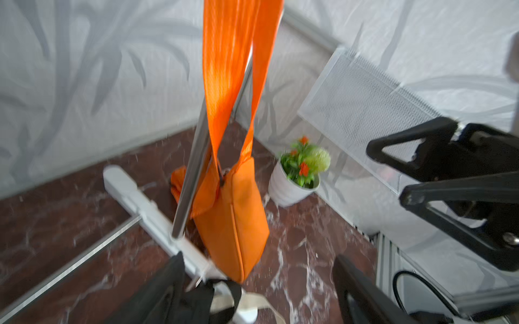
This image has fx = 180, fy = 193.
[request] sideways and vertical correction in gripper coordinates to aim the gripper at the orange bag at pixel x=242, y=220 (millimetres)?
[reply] 21 left; 86 down
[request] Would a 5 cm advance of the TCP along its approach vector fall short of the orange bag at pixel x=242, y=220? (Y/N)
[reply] Y
